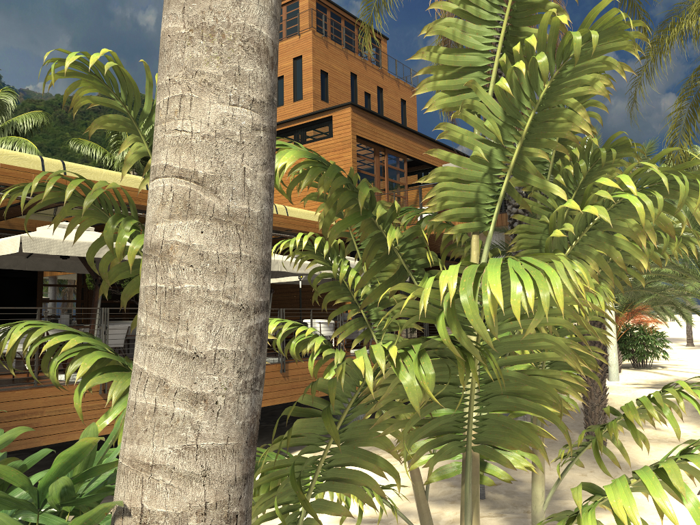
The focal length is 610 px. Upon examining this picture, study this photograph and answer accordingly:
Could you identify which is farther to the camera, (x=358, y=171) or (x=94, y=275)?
(x=358, y=171)

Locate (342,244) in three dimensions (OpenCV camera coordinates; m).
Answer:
(-0.06, -0.06, 5.17)

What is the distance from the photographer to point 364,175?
1834 centimetres

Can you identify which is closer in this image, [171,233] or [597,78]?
[171,233]

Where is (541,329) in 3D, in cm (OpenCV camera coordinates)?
(120, 49, 378)

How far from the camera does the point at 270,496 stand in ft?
9.73

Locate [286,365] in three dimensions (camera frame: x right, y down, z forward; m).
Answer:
(-1.17, 2.09, 11.06)

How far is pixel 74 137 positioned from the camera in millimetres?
37344

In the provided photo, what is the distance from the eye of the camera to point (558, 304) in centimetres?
191

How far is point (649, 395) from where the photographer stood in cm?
470

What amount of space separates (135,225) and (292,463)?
4.68ft

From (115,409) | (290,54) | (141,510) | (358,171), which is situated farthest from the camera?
(290,54)

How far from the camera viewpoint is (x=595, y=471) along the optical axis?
33.1ft

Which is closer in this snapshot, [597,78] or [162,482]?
[162,482]

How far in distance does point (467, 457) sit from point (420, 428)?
1.08 ft

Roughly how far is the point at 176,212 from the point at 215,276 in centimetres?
22

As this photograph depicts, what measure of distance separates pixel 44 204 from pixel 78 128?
38.4 metres

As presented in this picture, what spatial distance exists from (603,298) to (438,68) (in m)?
2.16

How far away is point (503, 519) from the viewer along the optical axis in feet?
24.7

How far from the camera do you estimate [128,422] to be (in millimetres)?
1778

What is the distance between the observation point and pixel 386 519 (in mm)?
7737

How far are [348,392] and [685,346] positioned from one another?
5247cm

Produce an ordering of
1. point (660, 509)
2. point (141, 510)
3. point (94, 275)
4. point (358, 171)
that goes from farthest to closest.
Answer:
point (358, 171)
point (94, 275)
point (660, 509)
point (141, 510)
